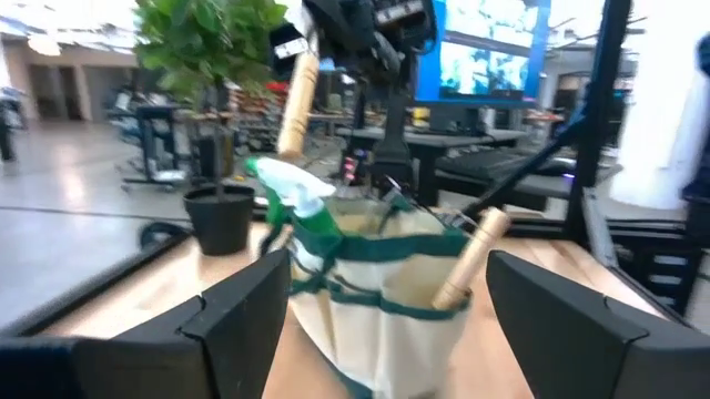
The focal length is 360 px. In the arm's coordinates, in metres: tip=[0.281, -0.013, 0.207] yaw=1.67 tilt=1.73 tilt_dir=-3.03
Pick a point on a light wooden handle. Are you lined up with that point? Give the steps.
Light wooden handle: at (302, 90)
Spot straight below the gripper: below the image
Offset right in the image ≈ -0.060 m
Offset up in the image ≈ 0.185 m
Image right, in the arm's axes = (cos(yaw), sin(yaw)) = (cos(1.67), sin(1.67)) = (-0.099, 0.995)
Image up, in the arm's axes = (-sin(yaw), cos(yaw)) = (-0.995, -0.099)
Move = offset right × image right + offset up × image up = -0.060 × (-0.099, 0.995) + 0.185 × (-0.995, -0.099) = (-0.178, -0.078) m
New position = tip + move = (0.281, -0.013) + (-0.178, -0.078) = (0.103, -0.091) m
Distance to move = √((-0.178)² + (-0.078)²) = 0.194 m
Lined up (within 0.02 m)? 0.194 ≥ 0.02, so no
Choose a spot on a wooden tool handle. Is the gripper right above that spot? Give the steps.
Wooden tool handle: at (492, 228)
Spot straight below the gripper: below the image
Offset right in the image ≈ 0.083 m
Offset up in the image ≈ 0.141 m
Image right, in the arm's axes = (cos(yaw), sin(yaw)) = (cos(1.67), sin(1.67)) = (-0.099, 0.995)
Image up, in the arm's axes = (-sin(yaw), cos(yaw)) = (-0.995, -0.099)
Move = offset right × image right + offset up × image up = 0.083 × (-0.099, 0.995) + 0.141 × (-0.995, -0.099) = (-0.149, 0.069) m
New position = tip + move = (0.281, -0.013) + (-0.149, 0.069) = (0.132, 0.056) m
Distance to move = √((-0.149)² + 0.069²) = 0.164 m
Lined up (within 0.02 m)? 0.164 ≥ 0.02, so no
